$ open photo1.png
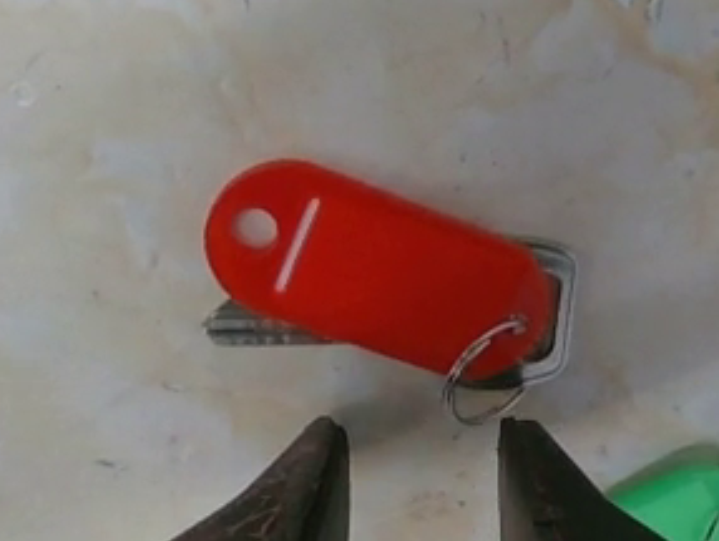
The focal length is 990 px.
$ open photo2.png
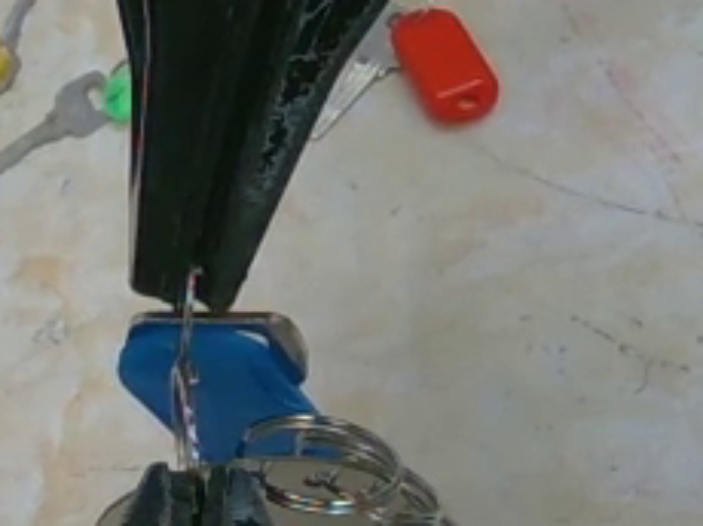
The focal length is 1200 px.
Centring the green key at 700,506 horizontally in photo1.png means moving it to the left.
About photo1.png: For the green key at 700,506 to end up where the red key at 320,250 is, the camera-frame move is 5.9 centimeters to the left, 4.1 centimeters up and 3.3 centimeters back.
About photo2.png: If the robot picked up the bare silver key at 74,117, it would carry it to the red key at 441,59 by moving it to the right in the frame.
